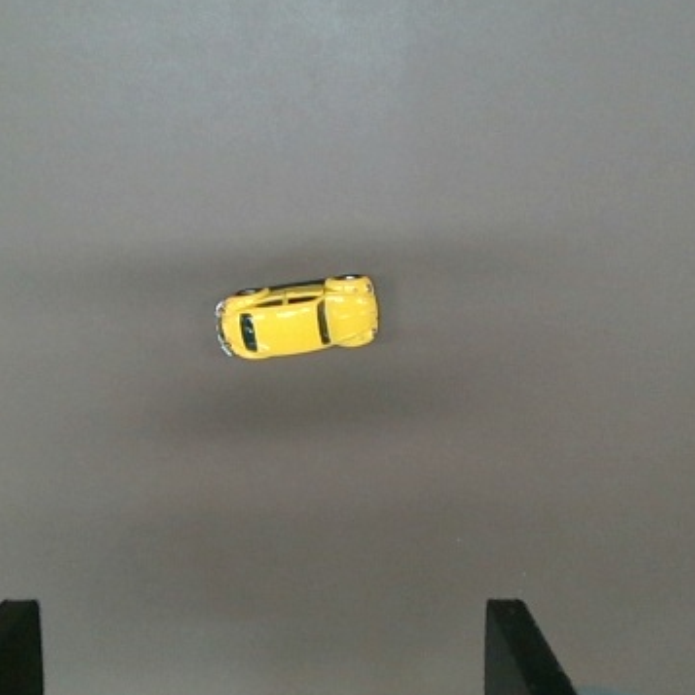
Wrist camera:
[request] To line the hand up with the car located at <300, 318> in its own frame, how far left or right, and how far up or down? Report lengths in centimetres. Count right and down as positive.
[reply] [0.1, -3.9]
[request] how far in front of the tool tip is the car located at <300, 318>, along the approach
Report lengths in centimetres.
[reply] 33.4
